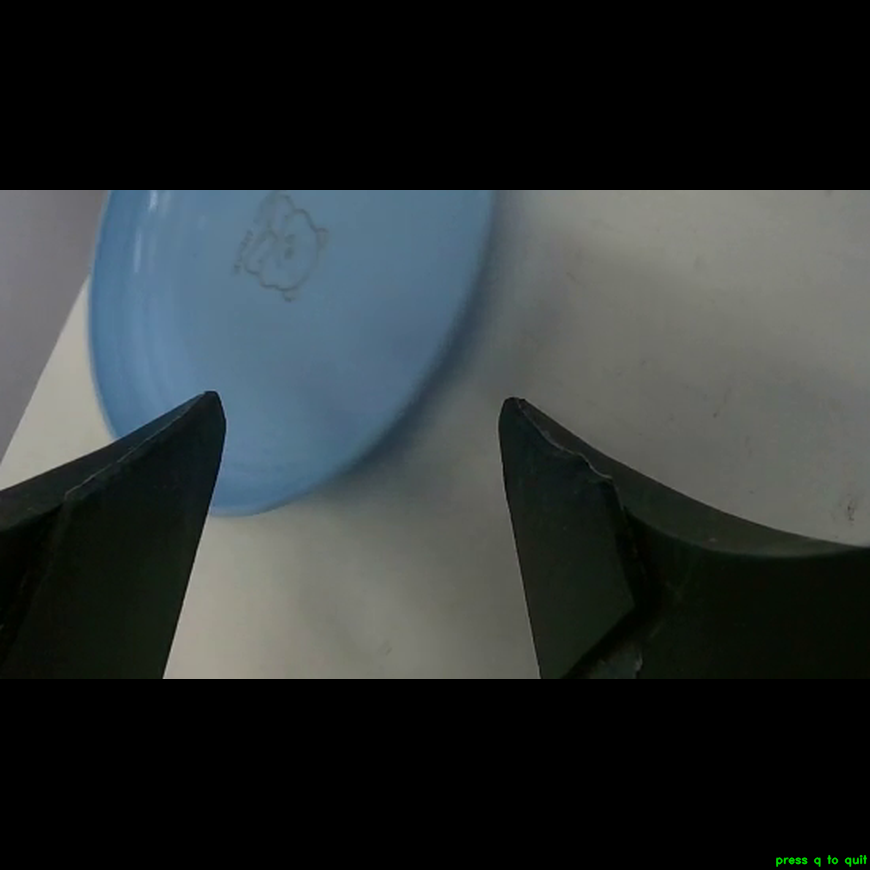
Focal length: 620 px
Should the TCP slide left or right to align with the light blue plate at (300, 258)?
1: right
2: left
2: left
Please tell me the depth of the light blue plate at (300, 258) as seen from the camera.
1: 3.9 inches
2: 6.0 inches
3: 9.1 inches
3: 9.1 inches
